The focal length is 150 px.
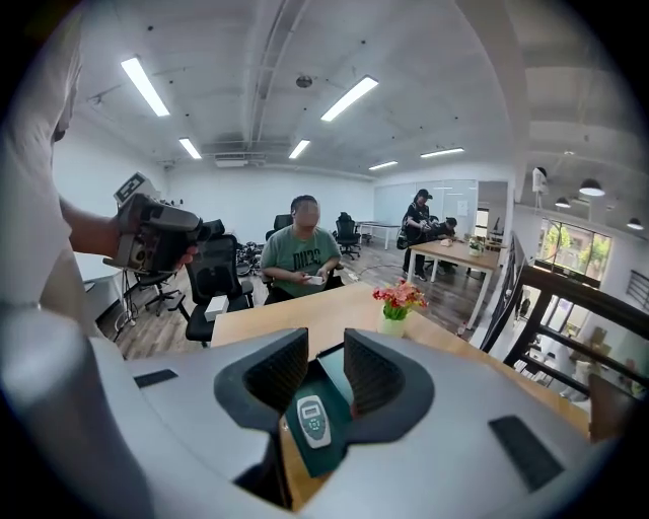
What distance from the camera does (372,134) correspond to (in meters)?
3.755

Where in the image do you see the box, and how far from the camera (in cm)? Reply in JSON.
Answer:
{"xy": [336, 376], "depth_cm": 29.4}

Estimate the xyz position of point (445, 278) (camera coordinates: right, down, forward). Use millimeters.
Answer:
(2341, 425, 2527)

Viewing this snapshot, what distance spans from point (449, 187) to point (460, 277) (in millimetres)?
2942

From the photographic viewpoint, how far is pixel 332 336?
0.501 metres

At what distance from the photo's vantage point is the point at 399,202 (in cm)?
524.3

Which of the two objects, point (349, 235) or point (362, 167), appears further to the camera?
point (362, 167)

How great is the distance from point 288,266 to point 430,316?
68.47 inches

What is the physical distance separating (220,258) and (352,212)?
18.230 feet

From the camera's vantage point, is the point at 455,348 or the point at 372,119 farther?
the point at 372,119

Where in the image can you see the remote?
(312, 420)

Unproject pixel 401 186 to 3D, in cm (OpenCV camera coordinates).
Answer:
(281.5, -263.8, 509.1)

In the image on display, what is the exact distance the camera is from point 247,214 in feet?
15.556

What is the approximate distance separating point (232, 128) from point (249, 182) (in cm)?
190.7

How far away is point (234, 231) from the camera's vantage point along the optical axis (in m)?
4.663

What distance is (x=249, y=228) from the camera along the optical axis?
4.858 metres

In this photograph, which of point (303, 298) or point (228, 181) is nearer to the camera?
point (303, 298)

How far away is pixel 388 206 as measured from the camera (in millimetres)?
5617

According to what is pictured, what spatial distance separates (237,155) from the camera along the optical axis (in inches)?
146.14
